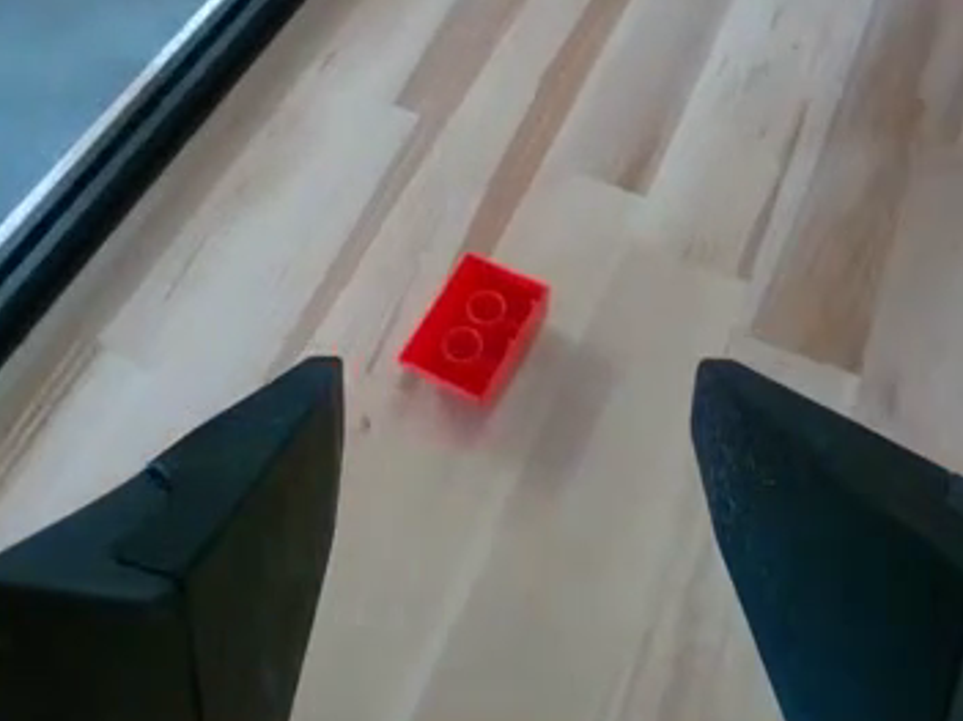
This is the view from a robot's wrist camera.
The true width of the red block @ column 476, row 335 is 0.034 m.
